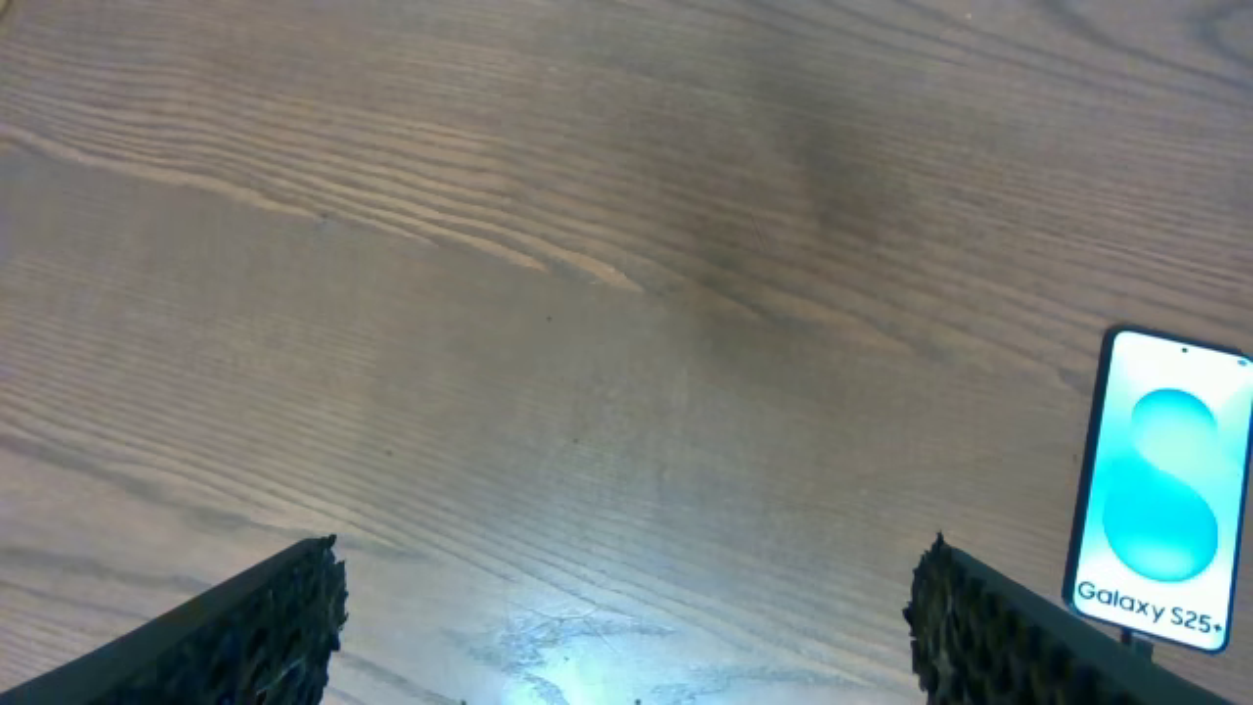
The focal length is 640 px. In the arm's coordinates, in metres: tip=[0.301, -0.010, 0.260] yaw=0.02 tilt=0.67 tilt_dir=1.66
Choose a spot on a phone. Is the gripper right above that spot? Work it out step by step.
Phone: at (1160, 508)
Where the gripper would land: (655, 514)
Gap right in the picture ≈ 0.265 m
Gap up in the picture ≈ 0.005 m
Picture right, in the arm's axes = (cos(yaw), sin(yaw)) = (cos(0.02), sin(0.02)) = (1.000, 0.020)
Picture up, in the arm's axes = (-sin(yaw), cos(yaw)) = (-0.020, 1.000)
Move = gap right · picture right + gap up · picture up = 0.265 · (1.000, 0.020) + 0.005 · (-0.020, 1.000) = (0.265, 0.010) m
New position = tip + move = (0.301, -0.010) + (0.265, 0.010) = (0.566, 0.000) m
Distance to move = √(0.265² + 0.010²) = 0.265 m
Lined up (within 0.02 m)? 0.265 ≥ 0.02, so no
